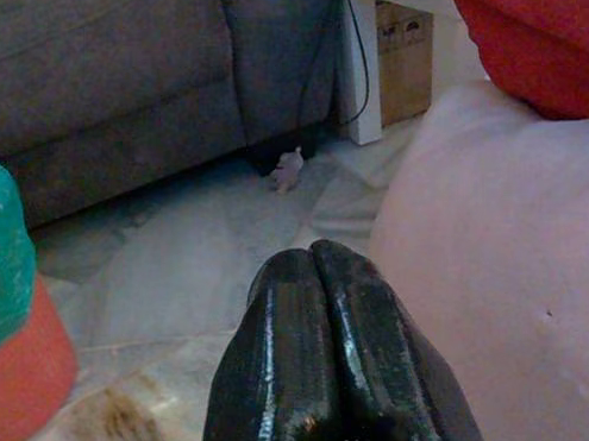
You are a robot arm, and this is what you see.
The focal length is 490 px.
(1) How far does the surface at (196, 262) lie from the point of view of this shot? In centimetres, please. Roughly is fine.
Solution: 80 centimetres.
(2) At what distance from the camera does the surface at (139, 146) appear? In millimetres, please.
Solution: 806 millimetres.
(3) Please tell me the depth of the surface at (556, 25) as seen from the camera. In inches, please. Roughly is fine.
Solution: 12 inches.
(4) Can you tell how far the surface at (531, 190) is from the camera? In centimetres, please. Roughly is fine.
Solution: 28 centimetres.
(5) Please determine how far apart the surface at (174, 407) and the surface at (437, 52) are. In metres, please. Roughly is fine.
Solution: 0.57 metres.
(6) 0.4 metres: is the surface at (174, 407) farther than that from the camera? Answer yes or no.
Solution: Yes.
